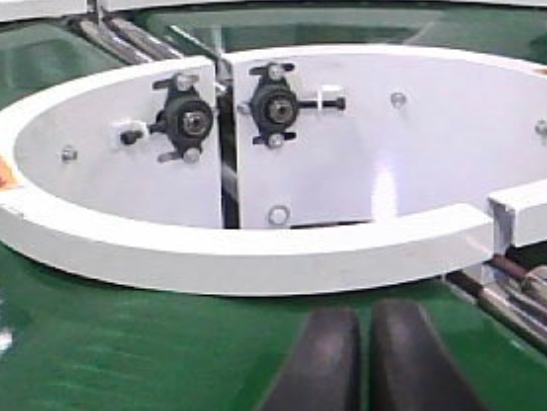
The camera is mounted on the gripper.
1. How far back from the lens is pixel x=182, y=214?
115.9 cm
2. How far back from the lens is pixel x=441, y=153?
116.3 cm
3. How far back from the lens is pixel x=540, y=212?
72.5 cm
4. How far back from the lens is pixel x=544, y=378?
58.6 cm
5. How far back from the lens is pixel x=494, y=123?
111.5 cm
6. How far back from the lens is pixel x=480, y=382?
58.7 cm
